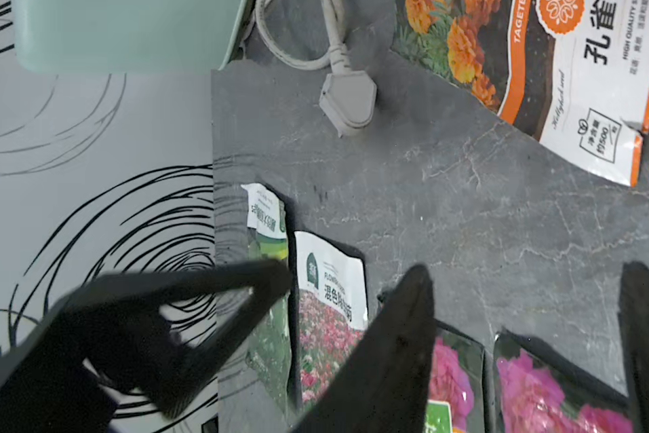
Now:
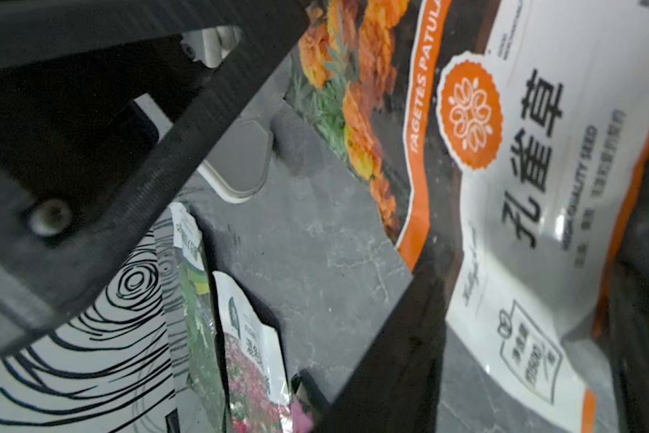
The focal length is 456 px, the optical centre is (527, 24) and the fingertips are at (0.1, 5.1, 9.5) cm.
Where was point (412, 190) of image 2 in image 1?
[510, 74]
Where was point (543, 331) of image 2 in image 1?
[609, 116]
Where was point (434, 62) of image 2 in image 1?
out of view
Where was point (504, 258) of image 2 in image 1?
[584, 83]
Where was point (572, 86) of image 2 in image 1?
out of view
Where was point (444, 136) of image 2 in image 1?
[542, 22]
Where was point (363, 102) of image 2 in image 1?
[469, 27]
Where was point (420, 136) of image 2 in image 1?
[522, 29]
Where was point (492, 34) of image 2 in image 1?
out of view
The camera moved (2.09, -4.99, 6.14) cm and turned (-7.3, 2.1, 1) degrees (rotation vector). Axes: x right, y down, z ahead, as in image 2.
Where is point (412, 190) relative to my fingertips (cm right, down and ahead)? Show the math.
Match in image 1: (510, 74)
Lens distortion: small
Without the rotation = (510, 74) rotated by (7.3, -2.1, -1) degrees = (494, 16)
Shift in y = 16 − 190 = -174 px
Pixels from centre = 16 − 24 = -8 px
Depth = (focal length × move down − pixels from centre × move ahead) ÷ shift = (456 × (-4.99) − (-8) × 6.14) ÷ (-174) = (-2275.44 − (-49.12)) ÷ (-174) = -2226.32 ÷ (-174) = 12.8 cm
Right of the camera ≈ -3.2 cm
Down from the camera ≈ 4.3 cm
Offset = (right, down, depth) − fingertips = (-3.2, 4.3, 12.8) − (0.1, 5.1, 9.5) = (-3.3, -0.8, 3.3) cm
Would the fingertips close on that exact spot? no
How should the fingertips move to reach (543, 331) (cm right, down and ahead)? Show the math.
Match in image 1: (609, 116)
Lens distortion: small
Without the rotation = (609, 116) rotated by (7.3, -2.1, -1) degrees = (592, 55)
Shift in y = 55 − 331 = -276 px
Pixels from centre = 55 − 24 = 31 px
Depth = (focal length × move down − pixels from centre × move ahead) ÷ shift = (456 × (-4.99) − 31 × 6.14) ÷ (-276) = (-2275.44 − 190.34) ÷ (-276) = -2465.78 ÷ (-276) = 8.9 cm
Right of the camera ≈ 0.3 cm
Down from the camera ≈ 5.6 cm
Offset = (right, down, depth) − fingertips = (0.3, 5.6, 8.9) − (0.1, 5.1, 9.5) = (0.2, 0.5, -0.6) cm
Would the fingertips close on that exact spot? yes
